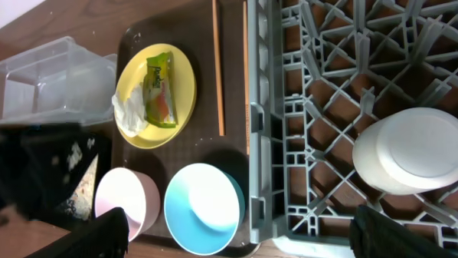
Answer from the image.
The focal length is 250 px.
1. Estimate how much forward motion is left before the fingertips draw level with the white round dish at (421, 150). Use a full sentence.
The forward distance from the fingertips along the gripper's axis to the white round dish at (421, 150) is 7.9 centimetres.
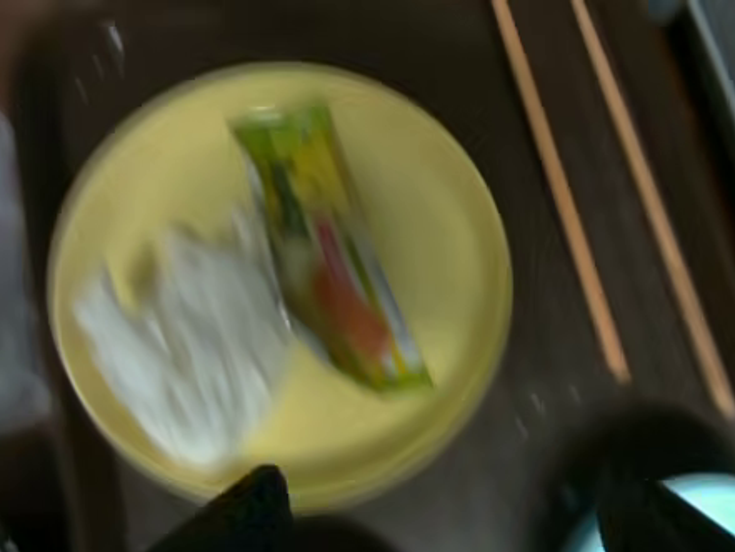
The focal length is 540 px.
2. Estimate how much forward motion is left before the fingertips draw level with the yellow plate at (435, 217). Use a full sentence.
The forward distance from the fingertips along the gripper's axis to the yellow plate at (435, 217) is 16.8 centimetres.
